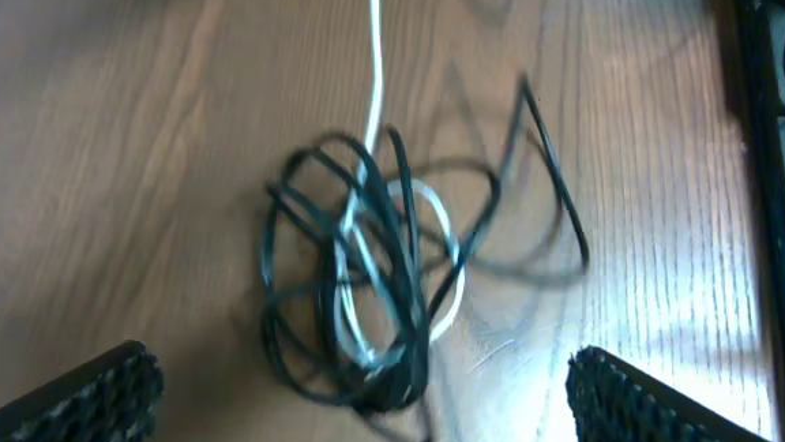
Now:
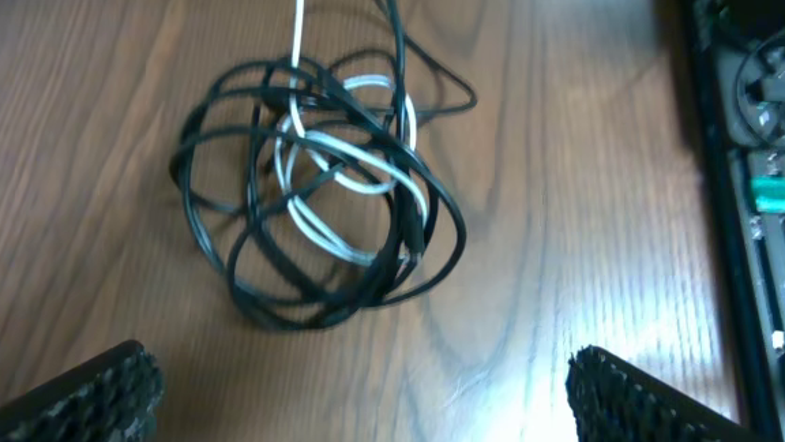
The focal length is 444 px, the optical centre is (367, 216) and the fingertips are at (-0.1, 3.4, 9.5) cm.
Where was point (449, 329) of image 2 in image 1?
[477, 296]
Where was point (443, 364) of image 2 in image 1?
[471, 329]
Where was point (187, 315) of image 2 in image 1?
[230, 277]
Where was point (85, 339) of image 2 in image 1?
[143, 298]
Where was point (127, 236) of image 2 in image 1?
[175, 209]
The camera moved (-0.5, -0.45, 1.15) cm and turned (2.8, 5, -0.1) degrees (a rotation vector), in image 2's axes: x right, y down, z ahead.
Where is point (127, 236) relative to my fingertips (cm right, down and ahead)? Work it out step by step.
Match in image 1: (175, 209)
Lens distortion: small
With the camera's turn undone = (175, 209) rotated by (-2.8, -5, 0.1) degrees = (127, 231)
Shift in y = 231 - 236 = -5 px, too small to triangulate
Depth ≈ 28.3 cm
Right of the camera = (x - centre x) · depth / focal length = (127 - 367) · 28.3 / 444 = -15.3 cm
Down from the camera = (y - centre y) · depth / focal length = (236 - 216) · 28.3 / 444 = 1.3 cm
From the fingertips = (right, down, depth) - fingertips = (-15.3, 1.3, 28.3) - (-0.1, 3.4, 9.5) = (-15.2, -2.1, 18.8) cm
If I closed now, would that point be between the fingertips? no
